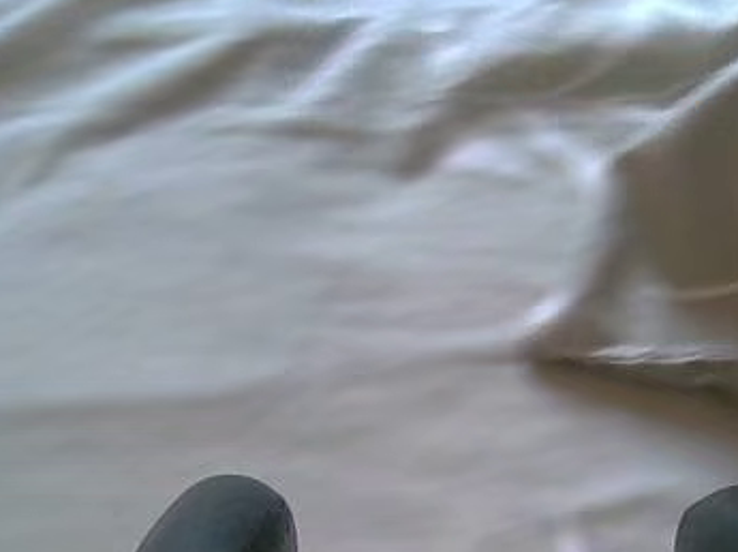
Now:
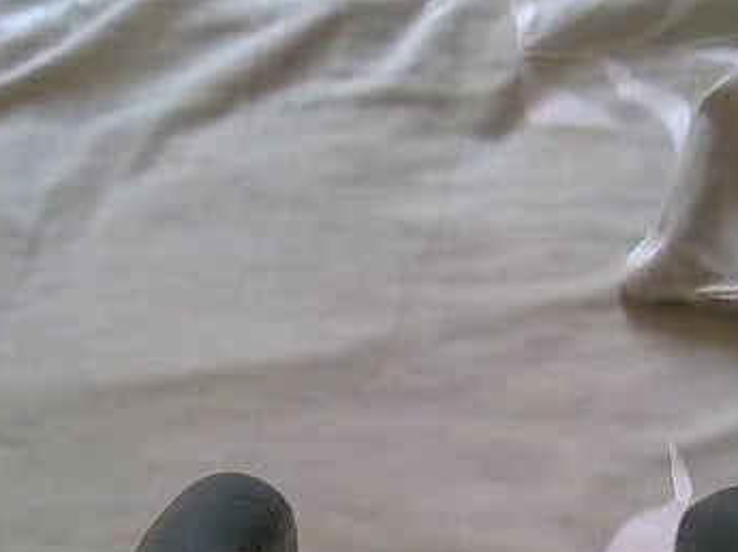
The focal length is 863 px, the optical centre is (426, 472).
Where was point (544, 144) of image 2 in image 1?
[455, 189]
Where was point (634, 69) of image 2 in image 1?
[551, 120]
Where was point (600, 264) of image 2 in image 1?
[504, 317]
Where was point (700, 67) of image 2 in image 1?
[615, 124]
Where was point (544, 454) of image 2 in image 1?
[434, 510]
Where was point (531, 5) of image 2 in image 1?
[453, 46]
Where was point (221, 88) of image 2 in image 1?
[127, 106]
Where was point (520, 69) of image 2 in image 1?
[437, 111]
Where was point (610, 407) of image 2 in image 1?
[504, 465]
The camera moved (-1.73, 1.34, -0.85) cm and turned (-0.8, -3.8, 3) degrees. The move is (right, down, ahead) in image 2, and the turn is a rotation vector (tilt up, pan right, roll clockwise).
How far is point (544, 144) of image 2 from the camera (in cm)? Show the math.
Match in image 1: (455, 189)
Lens distortion: small
With the camera's turn undone = (455, 189) rotated by (0.8, 3.8, -3) degrees = (497, 172)
Parallax in x = 497 - 544 = -47 px
Pixels from centre = 497 - 426 = 71 px
Depth = (focal length * move right - pixels from centre * move ahead) / parallax = (863 * (-1.73) - 71 * (-0.85)) / (-47) = (-1492.99 - (-60.35)) / (-47) = -1432.64 / (-47) = 30.5 cm
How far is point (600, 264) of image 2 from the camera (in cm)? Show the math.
Match in image 1: (504, 317)
Lens distortion: small
With the camera's turn undone = (504, 317) rotated by (0.8, 3.8, -3) degrees = (554, 298)
Parallax in x = 554 - 600 = -46 px
Pixels from centre = 554 - 426 = 128 px
Depth = (focal length * move right - pixels from centre * move ahead) / parallax = (863 * (-1.73) - 128 * (-0.85)) / (-46) = (-1492.99 - (-108.8)) / (-46) = -1384.19 / (-46) = 30.1 cm
